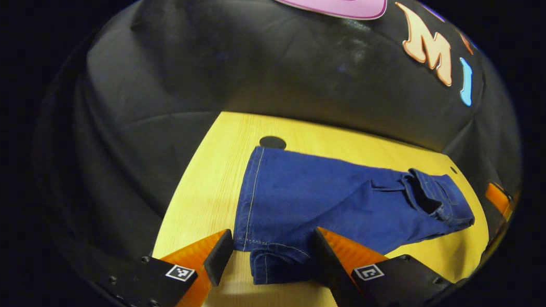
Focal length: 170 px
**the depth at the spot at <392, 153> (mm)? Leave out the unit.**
426

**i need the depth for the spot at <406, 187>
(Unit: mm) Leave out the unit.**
268

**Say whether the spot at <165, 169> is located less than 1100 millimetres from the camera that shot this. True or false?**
True.

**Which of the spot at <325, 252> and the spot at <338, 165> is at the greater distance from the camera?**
spot at <338, 165>

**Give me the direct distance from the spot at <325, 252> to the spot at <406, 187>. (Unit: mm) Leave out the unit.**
297

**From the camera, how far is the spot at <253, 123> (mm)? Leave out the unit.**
415

